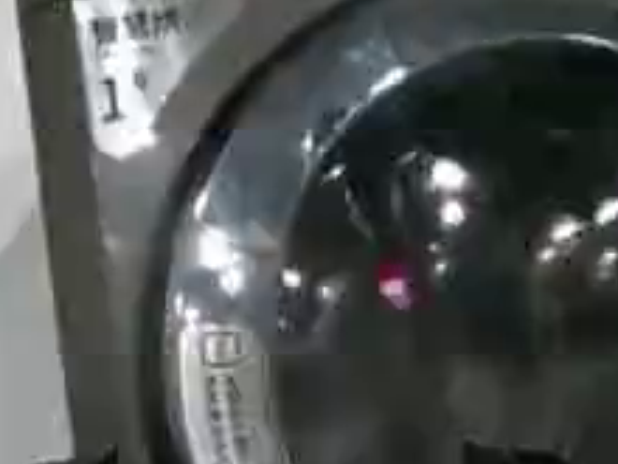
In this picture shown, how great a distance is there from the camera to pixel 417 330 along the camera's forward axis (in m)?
0.735

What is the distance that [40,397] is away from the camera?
4.423ft

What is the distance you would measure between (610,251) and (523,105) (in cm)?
14.1

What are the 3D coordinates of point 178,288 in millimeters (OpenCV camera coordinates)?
(-92, 39, 643)

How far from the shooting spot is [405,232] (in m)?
0.739

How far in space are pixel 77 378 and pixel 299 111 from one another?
0.250 metres

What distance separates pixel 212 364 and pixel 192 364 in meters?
0.014

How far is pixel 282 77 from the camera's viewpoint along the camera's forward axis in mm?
680

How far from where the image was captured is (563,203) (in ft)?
2.499

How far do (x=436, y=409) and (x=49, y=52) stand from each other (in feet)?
1.321

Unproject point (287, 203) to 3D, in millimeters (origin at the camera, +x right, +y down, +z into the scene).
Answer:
(-16, -20, 662)

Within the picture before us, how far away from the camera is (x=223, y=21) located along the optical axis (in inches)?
27.25

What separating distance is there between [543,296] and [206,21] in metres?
0.344

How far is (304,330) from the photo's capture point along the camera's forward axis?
2.251 ft

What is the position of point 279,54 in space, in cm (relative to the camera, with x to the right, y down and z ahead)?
(-2.3, -13.1, 69.0)

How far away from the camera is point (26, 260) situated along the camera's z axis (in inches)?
54.47

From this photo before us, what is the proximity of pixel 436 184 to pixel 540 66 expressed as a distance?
0.389 ft

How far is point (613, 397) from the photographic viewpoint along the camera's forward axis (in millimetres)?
752
